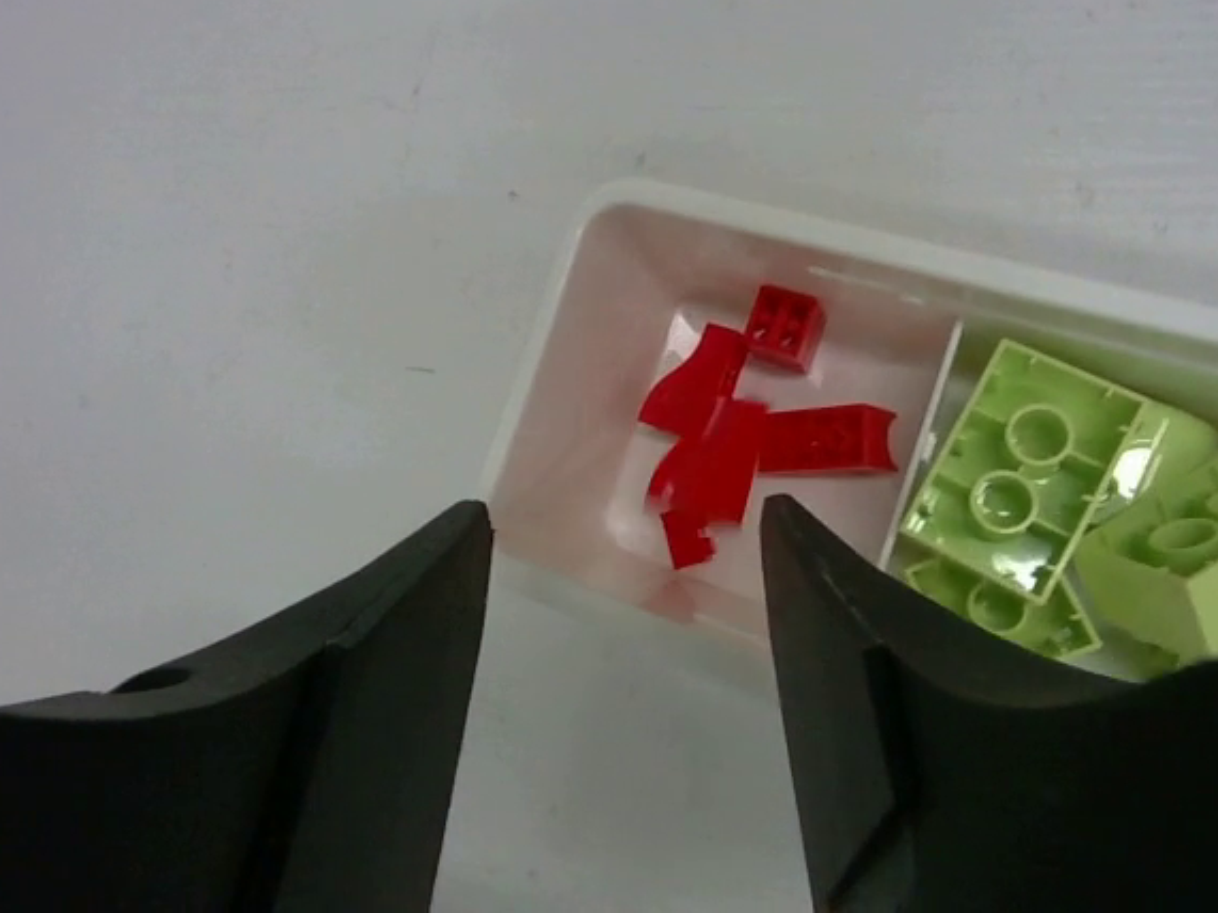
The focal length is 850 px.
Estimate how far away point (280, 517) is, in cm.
28.7
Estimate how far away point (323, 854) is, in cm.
7.7
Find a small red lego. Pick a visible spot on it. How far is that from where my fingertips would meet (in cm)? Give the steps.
Where the fingertips would meet: at (625, 516), depth ≈ 14.9 cm
Small red lego: at (681, 402), depth ≈ 22.6 cm
Ahead = object depth - fingertip depth = 22.6 - 14.9 = 7.7 cm
Right of the fingertips ≈ 1.2 cm
Down from the fingertips ≈ -2.1 cm
Total distance = √(ahead² + right² + down²) = √(7.7² + 1.2² + (-2.1)²) = 8.1 cm
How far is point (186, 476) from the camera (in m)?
0.30
